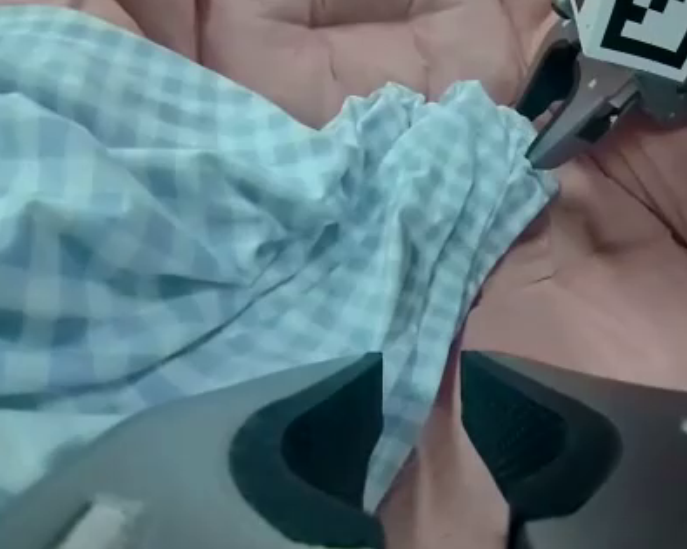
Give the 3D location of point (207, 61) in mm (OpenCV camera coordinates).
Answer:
(-132, -176, 184)

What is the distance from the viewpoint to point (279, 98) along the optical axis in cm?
20.6

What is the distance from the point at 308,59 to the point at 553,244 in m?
0.296

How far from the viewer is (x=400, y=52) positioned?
214mm

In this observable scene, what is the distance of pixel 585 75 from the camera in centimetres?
8.4

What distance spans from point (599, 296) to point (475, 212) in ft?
0.429

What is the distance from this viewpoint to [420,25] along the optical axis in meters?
0.202

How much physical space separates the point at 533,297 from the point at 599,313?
58mm

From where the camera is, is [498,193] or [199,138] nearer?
[199,138]

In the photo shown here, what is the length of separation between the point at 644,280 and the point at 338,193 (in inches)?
10.14

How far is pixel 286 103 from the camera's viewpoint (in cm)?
20.9

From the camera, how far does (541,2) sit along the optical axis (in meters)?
0.139

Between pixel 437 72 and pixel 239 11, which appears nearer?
pixel 239 11

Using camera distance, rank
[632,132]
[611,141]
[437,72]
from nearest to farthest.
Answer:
[632,132] < [611,141] < [437,72]

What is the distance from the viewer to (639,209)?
14.0 centimetres

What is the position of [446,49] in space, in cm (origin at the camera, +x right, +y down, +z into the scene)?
(9.9, -24.2, 20.3)

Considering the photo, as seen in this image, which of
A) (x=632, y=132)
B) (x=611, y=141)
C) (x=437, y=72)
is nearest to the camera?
(x=632, y=132)

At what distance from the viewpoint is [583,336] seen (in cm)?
14.7

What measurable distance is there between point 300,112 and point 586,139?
23.7 cm

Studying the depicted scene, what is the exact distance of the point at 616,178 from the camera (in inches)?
6.06

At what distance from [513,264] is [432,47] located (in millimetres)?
249

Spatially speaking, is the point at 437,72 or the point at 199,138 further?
the point at 437,72

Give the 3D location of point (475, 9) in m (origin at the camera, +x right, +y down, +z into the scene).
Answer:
(0.130, -0.296, 0.175)
